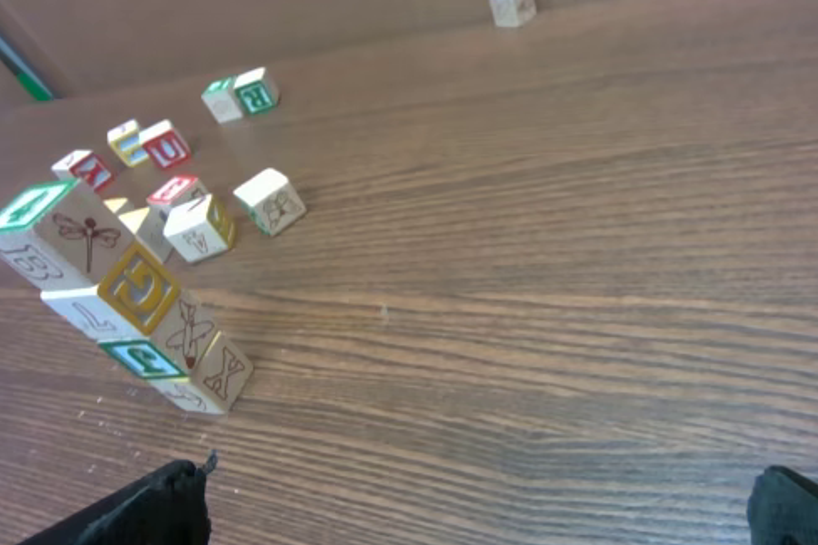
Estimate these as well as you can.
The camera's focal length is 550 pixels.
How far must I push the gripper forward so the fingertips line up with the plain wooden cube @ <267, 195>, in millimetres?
about 274 millimetres
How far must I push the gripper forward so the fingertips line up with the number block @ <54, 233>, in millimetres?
about 112 millimetres
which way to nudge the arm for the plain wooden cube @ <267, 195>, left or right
left
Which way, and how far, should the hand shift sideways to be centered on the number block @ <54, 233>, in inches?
left: 6.2 inches
